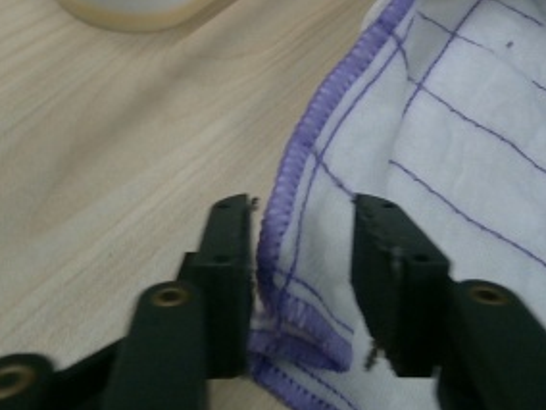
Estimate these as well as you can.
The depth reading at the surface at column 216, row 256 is 3.0 inches.
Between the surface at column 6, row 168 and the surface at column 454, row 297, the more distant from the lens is the surface at column 6, row 168.
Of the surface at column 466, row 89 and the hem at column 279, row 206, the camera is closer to the hem at column 279, row 206.
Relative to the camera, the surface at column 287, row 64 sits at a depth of 6.8 inches.
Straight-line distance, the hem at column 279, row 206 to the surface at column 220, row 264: 1.4 inches.
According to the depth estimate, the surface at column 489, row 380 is 2.1 inches from the camera.
